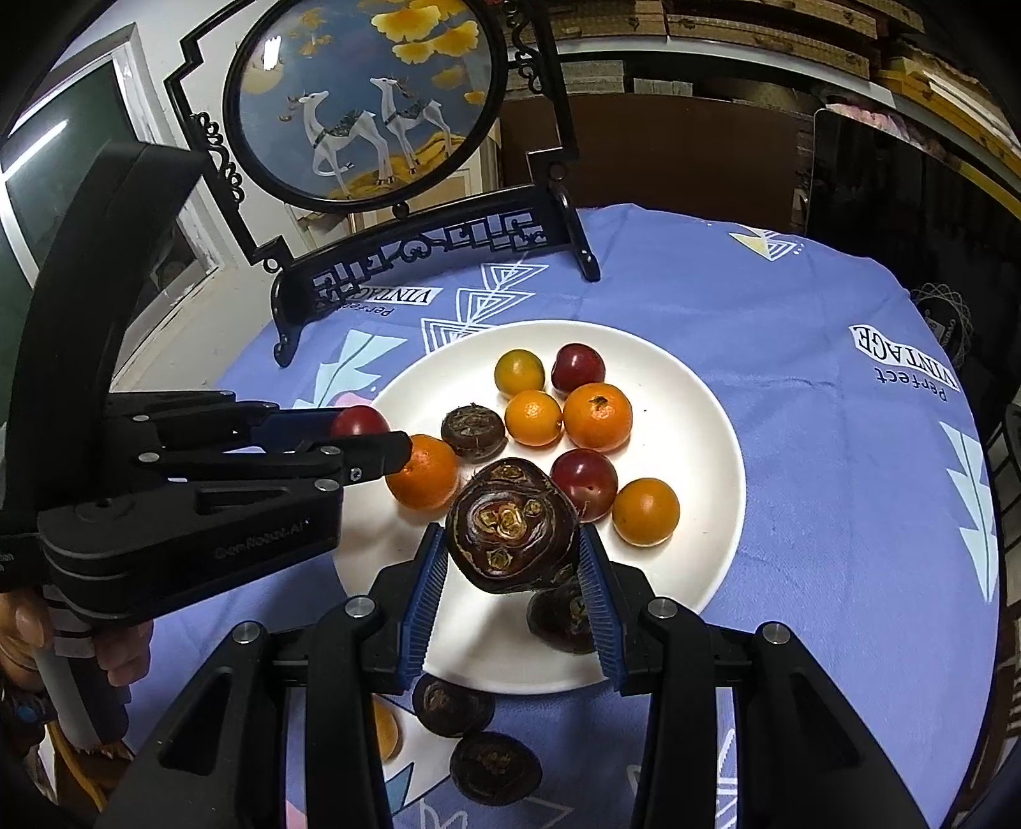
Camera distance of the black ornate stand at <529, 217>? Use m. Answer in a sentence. In this image, the depth of the black ornate stand at <529, 217> is roughly 0.401 meters.
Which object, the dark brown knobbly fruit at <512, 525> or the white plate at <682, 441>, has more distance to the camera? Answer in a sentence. Measured from the camera, the farther of the dark brown knobbly fruit at <512, 525> and the white plate at <682, 441> is the white plate.
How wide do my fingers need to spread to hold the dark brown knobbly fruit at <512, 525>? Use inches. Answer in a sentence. The dark brown knobbly fruit at <512, 525> is roughly 1.5 inches across.
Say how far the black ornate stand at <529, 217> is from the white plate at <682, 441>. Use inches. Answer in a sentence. A straight line from the black ornate stand at <529, 217> to the white plate at <682, 441> would be 12.4 inches long.
